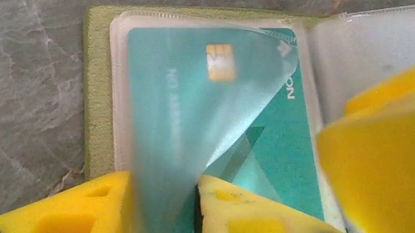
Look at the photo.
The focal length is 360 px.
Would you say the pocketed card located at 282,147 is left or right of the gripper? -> right
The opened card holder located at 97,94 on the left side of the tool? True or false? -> true
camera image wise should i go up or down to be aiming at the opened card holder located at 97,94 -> up
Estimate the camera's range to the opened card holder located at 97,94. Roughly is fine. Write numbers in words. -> four inches
